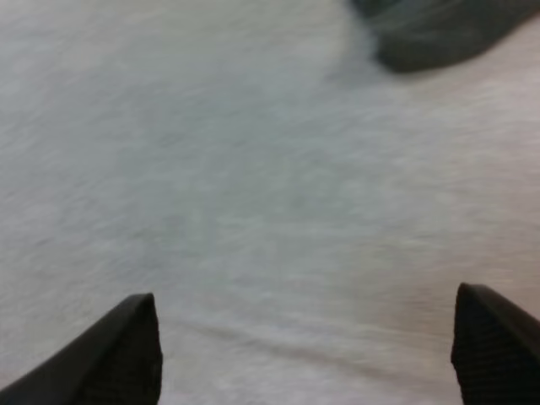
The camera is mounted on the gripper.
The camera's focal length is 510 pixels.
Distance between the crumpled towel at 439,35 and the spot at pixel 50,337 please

I get 38.0 cm.

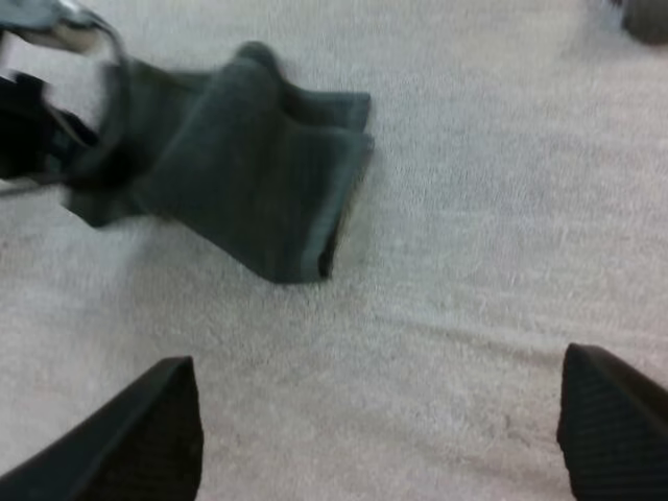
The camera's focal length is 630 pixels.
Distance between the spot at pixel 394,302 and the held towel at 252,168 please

I get 14.7 cm.

